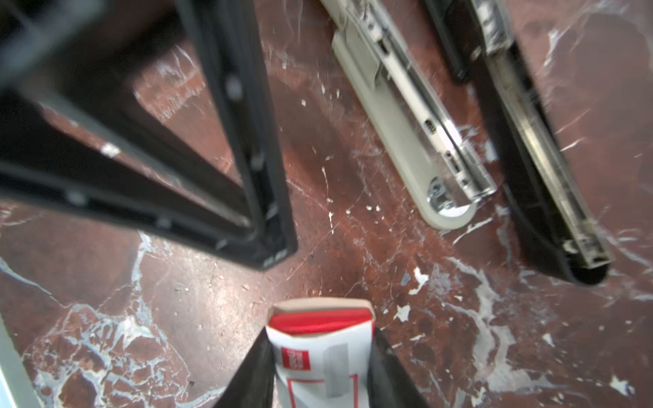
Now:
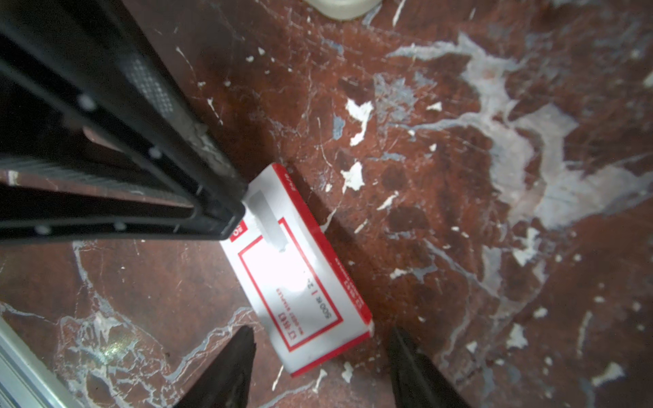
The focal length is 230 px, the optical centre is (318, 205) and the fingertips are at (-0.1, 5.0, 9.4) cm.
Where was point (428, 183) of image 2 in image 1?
[442, 337]
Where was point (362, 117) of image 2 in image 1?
[420, 281]
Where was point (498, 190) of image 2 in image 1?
[474, 359]
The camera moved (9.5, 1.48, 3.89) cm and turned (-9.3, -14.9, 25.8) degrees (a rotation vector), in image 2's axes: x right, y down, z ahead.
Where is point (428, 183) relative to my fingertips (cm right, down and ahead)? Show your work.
Same point in image 1: (442, 337)
Lens distortion: small
Corrected for the turn = (442, 337) rotated by (9.3, 14.9, -25.8) degrees = (569, 226)
Parallax in x = 569 - 428 = 141 px
Pixels from centre = 569 - 318 = 251 px
Depth = (focal length · move right - pixels from centre · move ahead) / parallax = (230 · 9.5 - 251 · 3.89) / 141 = (2185 - 976.39) / 141 = 1208.61 / 141 = 8.6 cm
Right of the camera = (x - centre x) · depth / focal length = (428 - 318) · 8.6 / 230 = 4.1 cm
Down from the camera = (y - centre y) · depth / focal length = (183 - 205) · 8.6 / 230 = -0.8 cm
From the fingertips = (right, down, depth) - fingertips = (4.1, -0.8, 8.6) - (-0.1, 5.0, 9.4) = (4.2, -5.8, -0.8) cm
Between the fingers? no
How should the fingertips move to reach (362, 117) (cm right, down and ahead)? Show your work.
Same point in image 1: (420, 281)
Lens distortion: small
Corrected for the turn = (420, 281) rotated by (9.3, 14.9, -25.8) degrees = (517, 179)
Parallax in x = 517 - 362 = 155 px
Pixels from centre = 517 - 318 = 199 px
Depth = (focal length · move right - pixels from centre · move ahead) / parallax = (230 · 9.5 - 199 · 3.89) / 155 = (2185 - 774.11) / 155 = 1410.89 / 155 = 9.1 cm
Right of the camera ≈ 1.7 cm
Down from the camera ≈ -3.3 cm
From the fingertips = (right, down, depth) - fingertips = (1.7, -3.3, 9.1) - (-0.1, 5.0, 9.4) = (1.8, -8.3, -0.3) cm
Between the fingers? no
